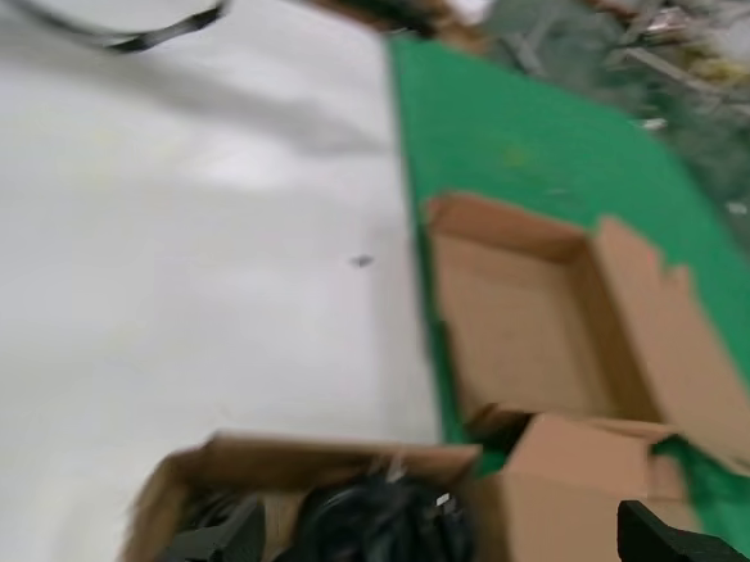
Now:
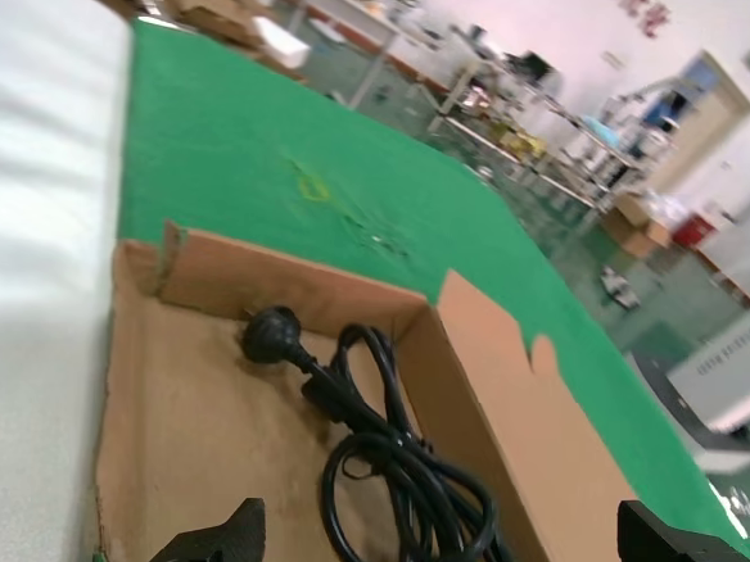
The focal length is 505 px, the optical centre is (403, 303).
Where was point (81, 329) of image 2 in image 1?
[407, 244]
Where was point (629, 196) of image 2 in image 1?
out of view
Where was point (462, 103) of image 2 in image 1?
[648, 29]
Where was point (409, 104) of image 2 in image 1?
[587, 37]
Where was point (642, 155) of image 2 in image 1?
out of view
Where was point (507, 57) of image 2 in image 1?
out of view
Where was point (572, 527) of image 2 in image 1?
[676, 373]
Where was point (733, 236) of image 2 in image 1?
out of view
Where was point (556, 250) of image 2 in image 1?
out of view
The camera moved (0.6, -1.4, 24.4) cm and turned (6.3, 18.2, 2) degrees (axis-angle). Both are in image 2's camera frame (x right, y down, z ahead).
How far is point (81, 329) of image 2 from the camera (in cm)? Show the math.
Same point in image 1: (407, 244)
Lens distortion: small
With the camera's turn undone = (407, 244) rotated by (-6.3, -18.2, -2) degrees = (241, 302)
Parallax in x = 241 − 81 = 160 px
Pixels from centre = 241 − 403 = -162 px
Depth = (focal length × move right − pixels from centre × move ahead) ÷ parallax = (505 × 0.6 − (-162) × 24.4) ÷ 160 = (303 − (-3952.8)) ÷ 160 = 4255.8 ÷ 160 = 26.6 cm
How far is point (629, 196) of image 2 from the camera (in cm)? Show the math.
Same point in image 1: out of view, so can't triangulate
Depth ≈ 514.5 cm
